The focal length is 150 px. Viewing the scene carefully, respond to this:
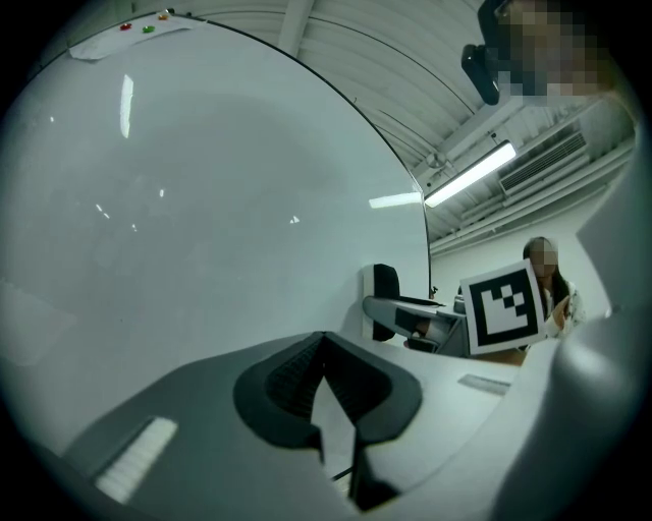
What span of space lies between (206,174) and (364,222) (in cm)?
20.6

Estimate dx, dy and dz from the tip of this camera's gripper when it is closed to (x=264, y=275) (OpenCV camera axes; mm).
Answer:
(-61, -40, 16)

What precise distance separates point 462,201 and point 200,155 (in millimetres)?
2561

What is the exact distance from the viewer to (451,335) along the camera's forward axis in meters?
0.106

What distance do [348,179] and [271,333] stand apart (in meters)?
0.229

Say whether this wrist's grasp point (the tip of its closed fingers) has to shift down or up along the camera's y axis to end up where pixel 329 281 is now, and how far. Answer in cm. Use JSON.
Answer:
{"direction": "up", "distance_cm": 2.9}

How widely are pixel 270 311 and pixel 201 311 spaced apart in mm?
55

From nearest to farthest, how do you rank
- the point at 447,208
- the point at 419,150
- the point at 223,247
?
1. the point at 223,247
2. the point at 419,150
3. the point at 447,208

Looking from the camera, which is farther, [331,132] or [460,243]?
[460,243]

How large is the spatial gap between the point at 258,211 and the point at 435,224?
282.4 centimetres

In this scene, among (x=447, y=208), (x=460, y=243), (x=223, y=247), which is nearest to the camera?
(x=223, y=247)

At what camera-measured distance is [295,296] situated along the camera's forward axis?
143 millimetres

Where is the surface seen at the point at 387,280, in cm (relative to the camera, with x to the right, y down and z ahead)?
(8.5, 2.8, 20.4)

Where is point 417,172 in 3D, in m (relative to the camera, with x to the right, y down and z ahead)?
(0.982, -0.952, 1.392)

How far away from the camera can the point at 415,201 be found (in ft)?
1.404

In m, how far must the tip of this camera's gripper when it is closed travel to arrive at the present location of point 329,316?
0.057

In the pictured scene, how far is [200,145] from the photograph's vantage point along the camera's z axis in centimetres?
9.4

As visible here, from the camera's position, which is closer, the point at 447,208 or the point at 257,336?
the point at 257,336

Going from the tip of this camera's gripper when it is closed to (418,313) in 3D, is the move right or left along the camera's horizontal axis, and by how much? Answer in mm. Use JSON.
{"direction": "right", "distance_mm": 83}

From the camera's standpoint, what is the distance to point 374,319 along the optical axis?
7.02 inches

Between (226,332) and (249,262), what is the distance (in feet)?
0.193

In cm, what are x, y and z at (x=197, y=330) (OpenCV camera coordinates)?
(-9.4, 5.1, 8.7)

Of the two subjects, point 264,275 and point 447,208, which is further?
point 447,208

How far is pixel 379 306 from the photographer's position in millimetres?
174

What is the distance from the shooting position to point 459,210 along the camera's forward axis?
1.745 meters

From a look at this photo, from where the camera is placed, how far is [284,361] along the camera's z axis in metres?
0.064

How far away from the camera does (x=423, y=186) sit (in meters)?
1.623
